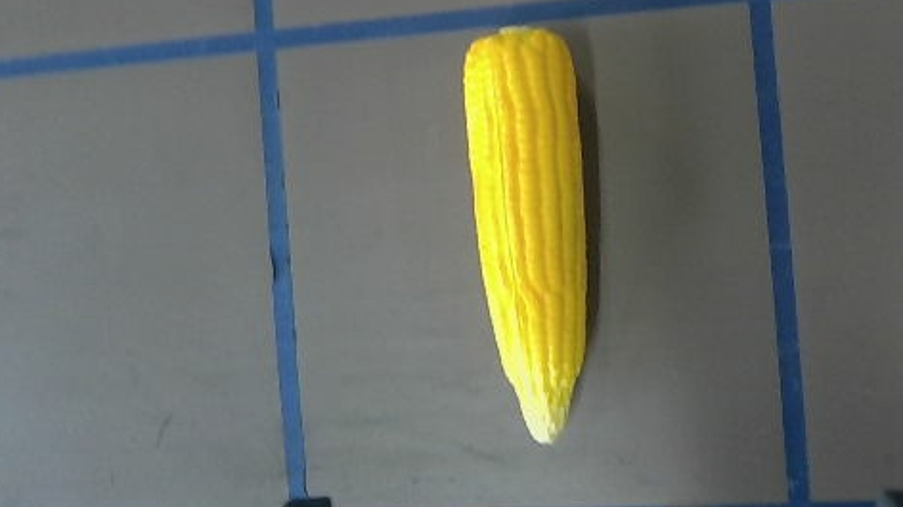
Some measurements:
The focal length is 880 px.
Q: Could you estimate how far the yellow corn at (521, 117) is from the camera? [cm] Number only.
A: 38.5
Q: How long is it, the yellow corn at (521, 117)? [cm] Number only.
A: 18.6
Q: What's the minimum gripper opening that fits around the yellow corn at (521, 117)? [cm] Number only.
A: 4.7
